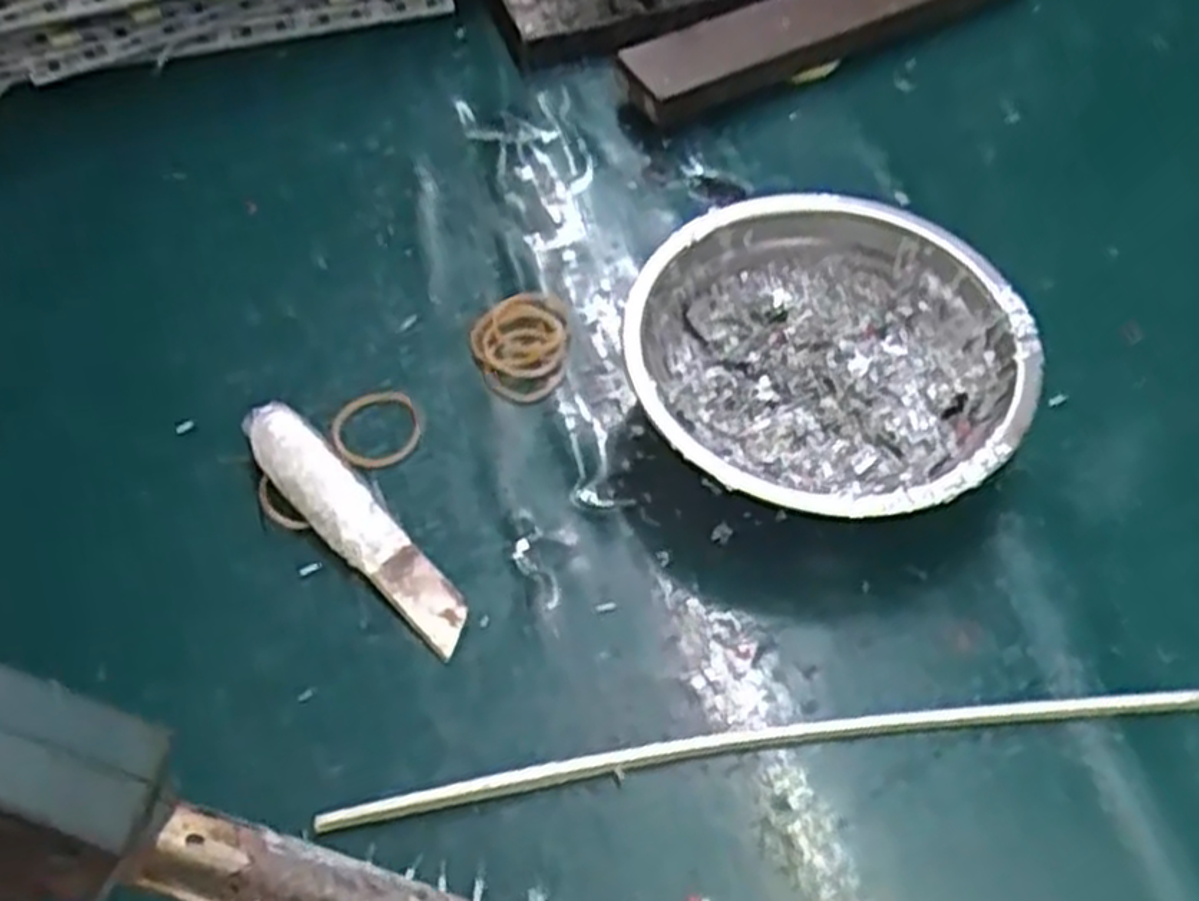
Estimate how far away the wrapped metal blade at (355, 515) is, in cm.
35.5
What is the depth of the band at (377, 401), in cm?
38.4
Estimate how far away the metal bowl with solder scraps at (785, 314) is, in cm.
36.1
